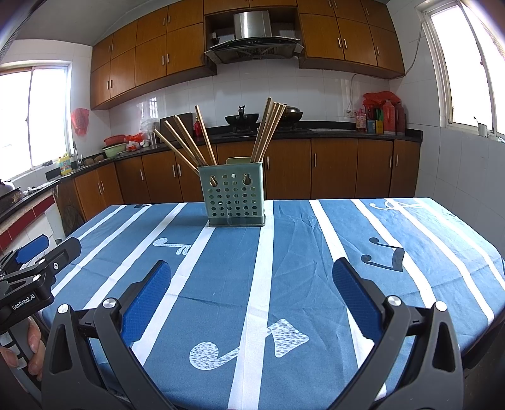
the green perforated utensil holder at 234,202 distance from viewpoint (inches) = 16.0
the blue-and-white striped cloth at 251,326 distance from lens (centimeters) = 19.8
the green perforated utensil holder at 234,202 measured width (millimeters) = 125
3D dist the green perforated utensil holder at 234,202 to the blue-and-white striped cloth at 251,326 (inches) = 10.1
